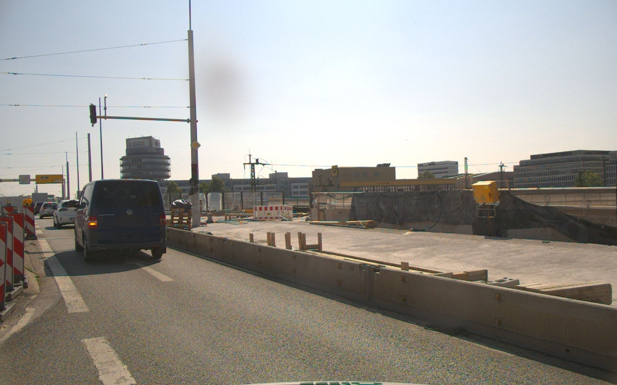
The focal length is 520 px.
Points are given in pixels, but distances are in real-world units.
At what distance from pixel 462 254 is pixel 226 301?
283 inches

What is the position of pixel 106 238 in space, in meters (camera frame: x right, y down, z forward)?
(-4.66, 1.05, 11.67)

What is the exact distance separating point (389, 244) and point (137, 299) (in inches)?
355

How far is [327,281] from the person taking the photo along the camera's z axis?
8.37m

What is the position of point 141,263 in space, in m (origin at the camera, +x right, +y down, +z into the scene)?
(-4.12, 1.70, 12.44)

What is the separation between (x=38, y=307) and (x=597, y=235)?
1368 centimetres

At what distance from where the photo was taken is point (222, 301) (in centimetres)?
768

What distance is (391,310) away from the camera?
6840 millimetres

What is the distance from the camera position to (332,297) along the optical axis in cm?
786

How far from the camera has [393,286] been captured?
274 inches

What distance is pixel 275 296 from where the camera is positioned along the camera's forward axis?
805cm

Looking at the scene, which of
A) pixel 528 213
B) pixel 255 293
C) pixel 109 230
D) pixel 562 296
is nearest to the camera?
pixel 562 296

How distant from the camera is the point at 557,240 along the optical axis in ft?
46.3

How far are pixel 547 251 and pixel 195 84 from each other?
806 inches

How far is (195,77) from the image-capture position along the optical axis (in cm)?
2755

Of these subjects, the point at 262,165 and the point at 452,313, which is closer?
the point at 452,313

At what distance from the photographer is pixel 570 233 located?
1494 centimetres

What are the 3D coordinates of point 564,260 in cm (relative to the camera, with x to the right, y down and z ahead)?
(536, 146, 1109)

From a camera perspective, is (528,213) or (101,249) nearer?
(101,249)

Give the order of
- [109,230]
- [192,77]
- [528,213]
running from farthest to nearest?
[192,77], [528,213], [109,230]

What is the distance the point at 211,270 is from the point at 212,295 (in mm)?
2851

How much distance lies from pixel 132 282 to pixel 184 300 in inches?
88.3

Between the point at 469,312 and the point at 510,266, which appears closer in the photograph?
the point at 469,312
